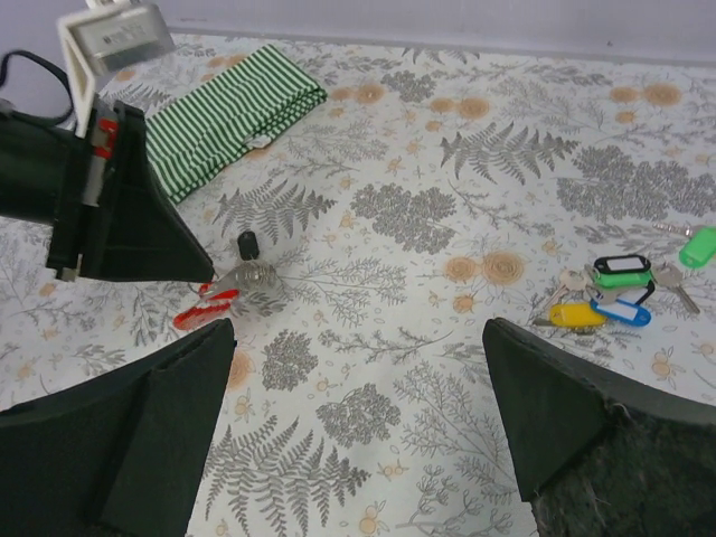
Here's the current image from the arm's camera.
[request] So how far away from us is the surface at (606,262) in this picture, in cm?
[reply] 41.4cm
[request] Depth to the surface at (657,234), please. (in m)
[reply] 0.422m
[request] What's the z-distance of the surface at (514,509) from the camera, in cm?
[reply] 33.1cm
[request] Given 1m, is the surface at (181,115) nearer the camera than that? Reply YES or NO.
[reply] YES
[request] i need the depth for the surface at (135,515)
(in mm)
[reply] 86mm
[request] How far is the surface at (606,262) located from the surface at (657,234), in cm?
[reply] 6.2cm
